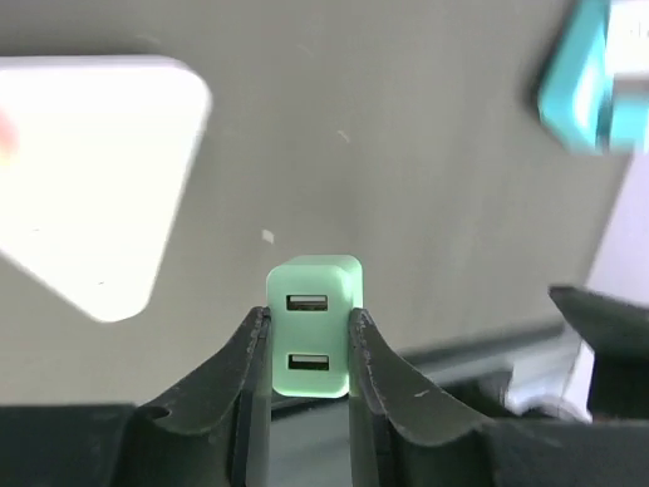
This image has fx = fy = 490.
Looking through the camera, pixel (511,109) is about 46.6 cm away.
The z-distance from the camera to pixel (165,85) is 21.7 cm.
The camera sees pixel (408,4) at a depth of 35.1 cm.
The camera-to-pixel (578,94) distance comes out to 43.9 cm.
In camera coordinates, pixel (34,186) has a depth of 20.8 cm.
